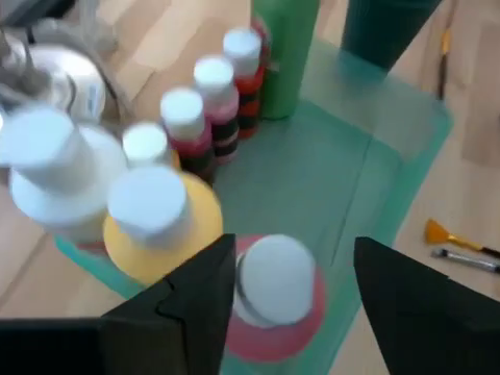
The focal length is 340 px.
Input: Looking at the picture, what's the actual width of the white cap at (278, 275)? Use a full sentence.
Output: The white cap at (278, 275) has a width of 2.4 centimeters.
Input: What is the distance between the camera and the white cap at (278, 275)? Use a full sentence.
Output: Along the camera's viewing axis, the white cap at (278, 275) is 10.4 centimeters out.
